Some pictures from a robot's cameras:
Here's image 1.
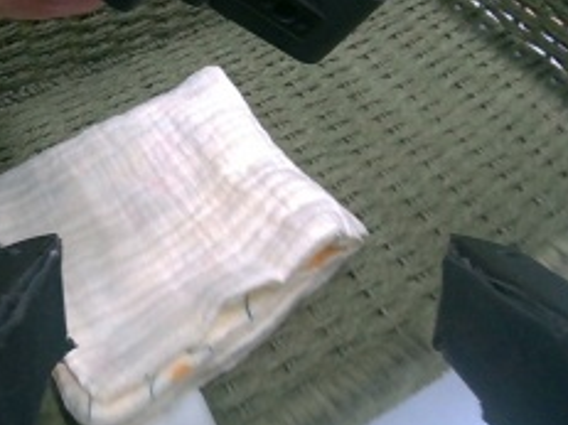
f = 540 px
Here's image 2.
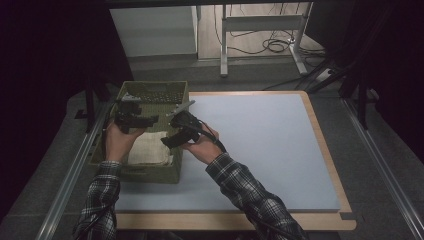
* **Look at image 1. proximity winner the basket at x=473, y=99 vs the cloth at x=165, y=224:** the cloth
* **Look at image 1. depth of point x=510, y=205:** 28.6 centimetres
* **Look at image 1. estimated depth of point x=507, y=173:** 29.8 centimetres
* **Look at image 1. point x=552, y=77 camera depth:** 34.2 centimetres
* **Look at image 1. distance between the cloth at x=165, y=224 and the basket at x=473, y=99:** 19.5 centimetres
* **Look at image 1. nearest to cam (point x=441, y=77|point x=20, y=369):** point x=20, y=369
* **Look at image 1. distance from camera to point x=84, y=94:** 31.0 centimetres
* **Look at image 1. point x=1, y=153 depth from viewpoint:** 28.1 centimetres
